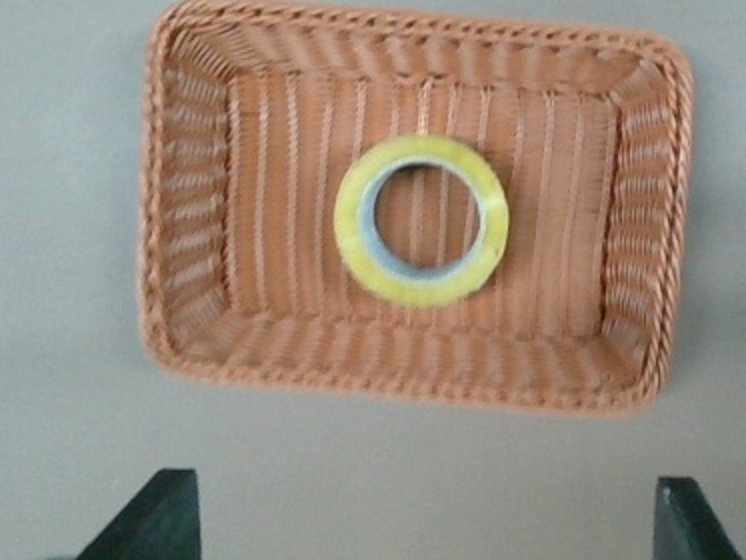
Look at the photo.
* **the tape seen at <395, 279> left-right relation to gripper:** left
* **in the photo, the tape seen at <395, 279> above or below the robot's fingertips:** above
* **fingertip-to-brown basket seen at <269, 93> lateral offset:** left by 137 millimeters
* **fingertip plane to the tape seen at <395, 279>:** 355 millimeters
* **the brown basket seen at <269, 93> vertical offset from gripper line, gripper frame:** up by 122 millimeters
